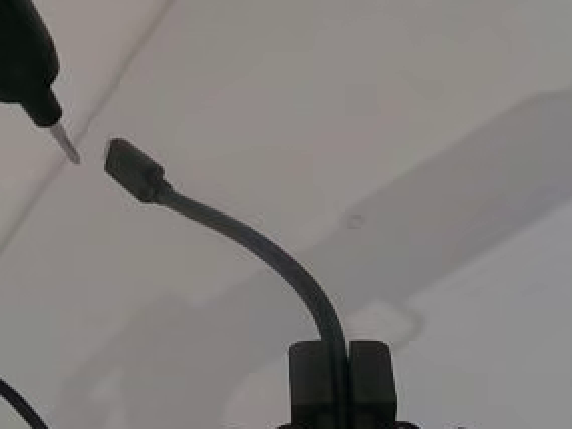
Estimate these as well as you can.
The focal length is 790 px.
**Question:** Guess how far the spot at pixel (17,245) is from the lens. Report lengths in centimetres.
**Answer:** About 50 centimetres.

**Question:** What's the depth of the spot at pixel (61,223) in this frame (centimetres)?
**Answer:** About 48 centimetres.

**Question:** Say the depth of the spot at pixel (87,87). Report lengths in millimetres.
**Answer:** About 594 millimetres.

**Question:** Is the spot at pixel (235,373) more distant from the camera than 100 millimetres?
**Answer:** Yes.

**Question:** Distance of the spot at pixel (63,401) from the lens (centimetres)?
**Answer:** About 37 centimetres.

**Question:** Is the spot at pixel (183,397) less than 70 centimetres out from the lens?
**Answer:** Yes.

